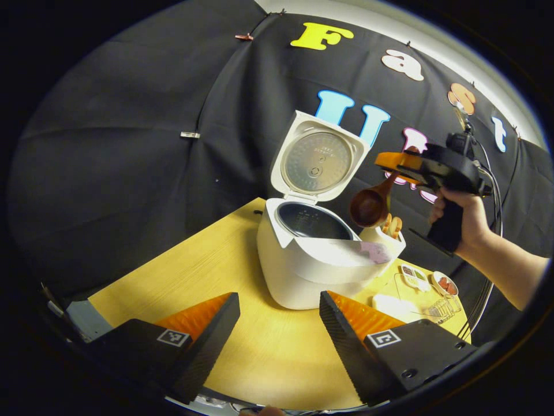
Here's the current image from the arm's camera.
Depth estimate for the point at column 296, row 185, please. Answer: 507 millimeters
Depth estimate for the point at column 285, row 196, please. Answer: 519 millimeters
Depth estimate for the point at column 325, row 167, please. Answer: 487 millimeters
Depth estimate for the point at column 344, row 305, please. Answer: 111 millimeters
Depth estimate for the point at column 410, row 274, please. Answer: 571 millimeters
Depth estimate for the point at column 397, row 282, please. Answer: 529 millimeters
